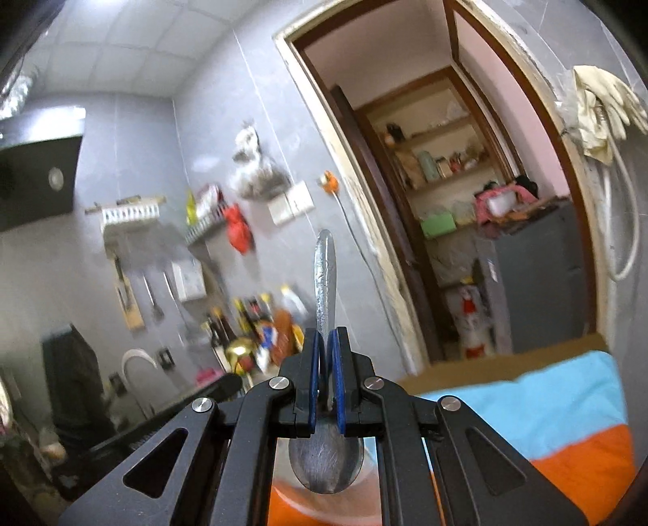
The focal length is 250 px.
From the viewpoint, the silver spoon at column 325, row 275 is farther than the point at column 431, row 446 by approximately 8 centimetres.
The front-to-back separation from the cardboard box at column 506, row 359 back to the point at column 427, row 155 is 134 centimetres.
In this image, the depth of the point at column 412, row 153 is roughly 174 centimetres.
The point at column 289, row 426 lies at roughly 7 centimetres from the camera.
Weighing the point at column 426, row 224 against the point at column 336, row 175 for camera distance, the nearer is the point at column 336, row 175.
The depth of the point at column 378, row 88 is 161 centimetres.
